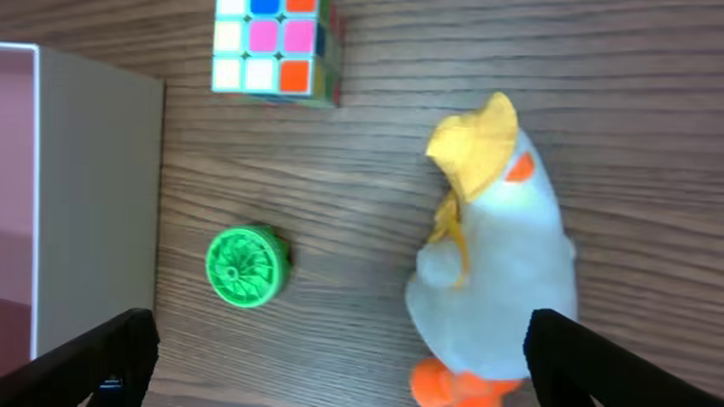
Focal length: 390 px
range to the green wheel = 0.24 meters
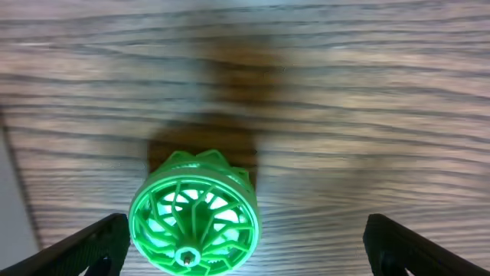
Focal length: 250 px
range to the green wheel = 0.09 meters
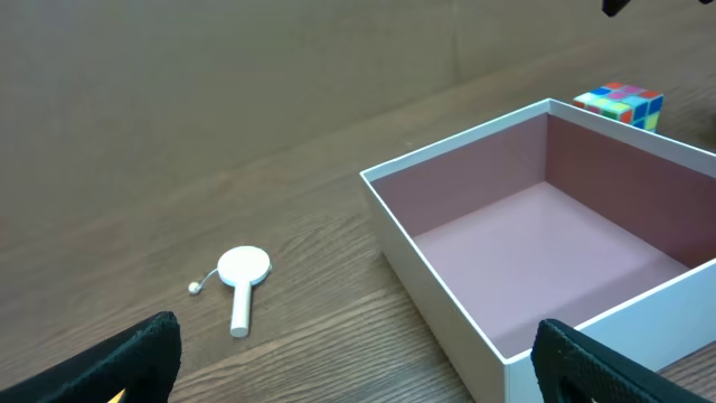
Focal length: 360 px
range to the colour cube = 0.35 meters
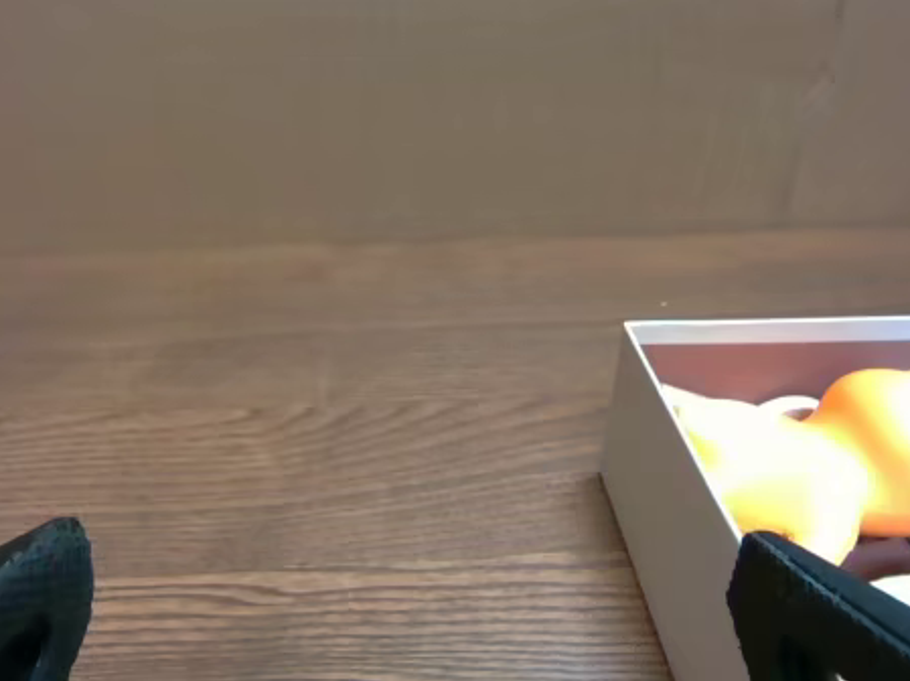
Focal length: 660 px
range to the orange toy = 0.25 meters
